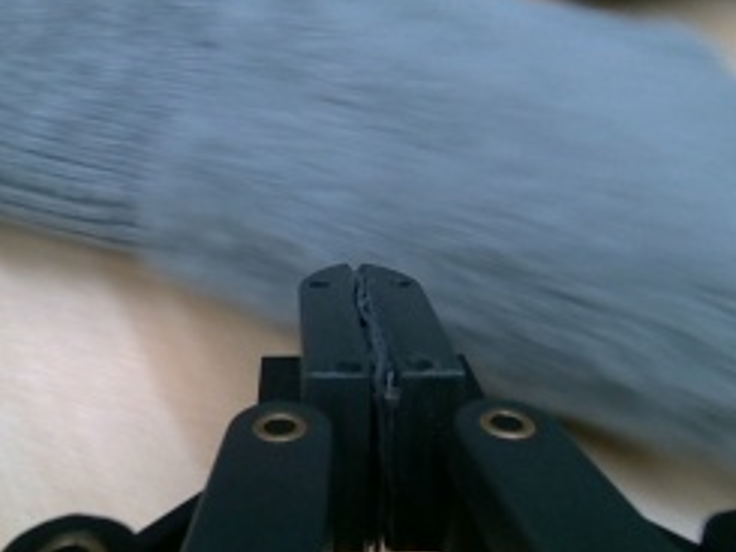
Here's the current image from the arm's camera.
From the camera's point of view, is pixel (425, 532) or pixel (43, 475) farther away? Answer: pixel (43, 475)
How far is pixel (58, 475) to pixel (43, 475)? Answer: 0.003 m
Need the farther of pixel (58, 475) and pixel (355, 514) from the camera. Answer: pixel (58, 475)
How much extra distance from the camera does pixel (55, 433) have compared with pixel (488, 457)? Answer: 0.068 m
